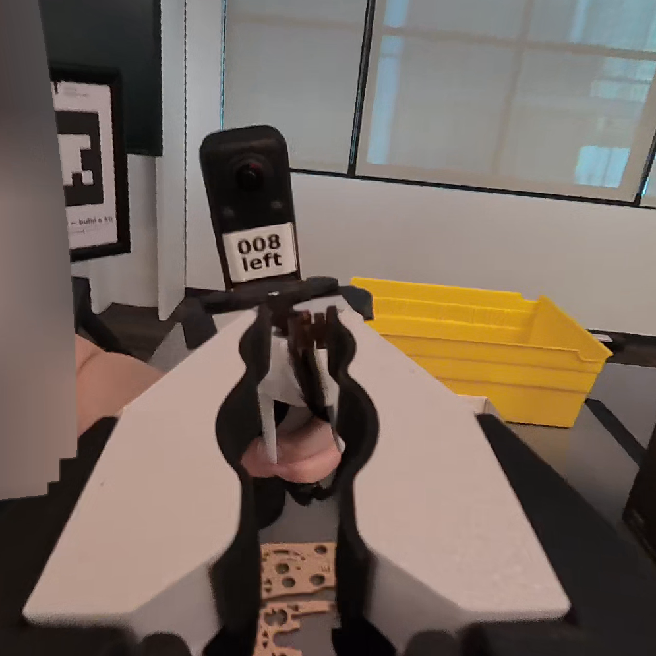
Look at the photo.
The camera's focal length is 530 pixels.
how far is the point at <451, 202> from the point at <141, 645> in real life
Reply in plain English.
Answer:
I get 306cm.
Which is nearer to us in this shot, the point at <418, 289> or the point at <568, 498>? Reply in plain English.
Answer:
Closer: the point at <568, 498>
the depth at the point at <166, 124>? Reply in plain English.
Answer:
I'd estimate 261cm.
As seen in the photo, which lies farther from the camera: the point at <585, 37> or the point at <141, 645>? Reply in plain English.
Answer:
The point at <585, 37> is farther.
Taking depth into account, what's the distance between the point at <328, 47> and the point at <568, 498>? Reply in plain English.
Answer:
Close to 306cm.
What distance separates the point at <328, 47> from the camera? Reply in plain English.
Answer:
Roughly 278cm.
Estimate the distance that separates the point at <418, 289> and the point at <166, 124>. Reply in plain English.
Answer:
Close to 226cm.
